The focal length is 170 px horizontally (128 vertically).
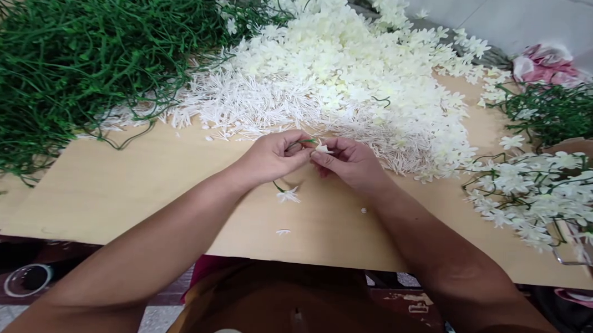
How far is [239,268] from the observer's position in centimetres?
33.0

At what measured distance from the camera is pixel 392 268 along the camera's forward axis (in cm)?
21.6

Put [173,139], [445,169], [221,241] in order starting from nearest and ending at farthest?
[221,241] < [173,139] < [445,169]

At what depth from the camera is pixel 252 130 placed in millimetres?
268

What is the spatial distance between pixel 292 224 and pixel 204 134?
0.694ft

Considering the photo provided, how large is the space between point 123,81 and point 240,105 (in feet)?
0.462

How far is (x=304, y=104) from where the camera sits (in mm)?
290

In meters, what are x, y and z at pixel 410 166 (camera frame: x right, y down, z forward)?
(0.185, 0.000, 0.282)

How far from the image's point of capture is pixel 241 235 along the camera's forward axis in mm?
220

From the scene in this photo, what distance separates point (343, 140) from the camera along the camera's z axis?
0.718 feet

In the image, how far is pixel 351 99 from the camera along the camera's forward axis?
0.918ft

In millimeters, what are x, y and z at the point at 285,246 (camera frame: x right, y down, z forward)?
(-14, 134, 220)

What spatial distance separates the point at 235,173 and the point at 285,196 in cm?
6.9

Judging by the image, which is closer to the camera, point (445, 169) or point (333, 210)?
point (333, 210)

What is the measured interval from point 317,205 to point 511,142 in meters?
0.403

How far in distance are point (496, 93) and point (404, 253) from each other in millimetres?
492

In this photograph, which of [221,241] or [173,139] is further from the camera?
[173,139]

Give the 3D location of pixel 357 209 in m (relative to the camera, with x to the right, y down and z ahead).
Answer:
(0.087, 0.082, 0.247)

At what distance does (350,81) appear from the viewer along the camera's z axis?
30.8 cm

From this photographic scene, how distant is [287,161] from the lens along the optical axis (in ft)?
0.611

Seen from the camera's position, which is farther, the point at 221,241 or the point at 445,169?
the point at 445,169

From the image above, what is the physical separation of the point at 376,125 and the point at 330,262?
0.899 feet

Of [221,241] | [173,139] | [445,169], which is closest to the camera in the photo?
[221,241]
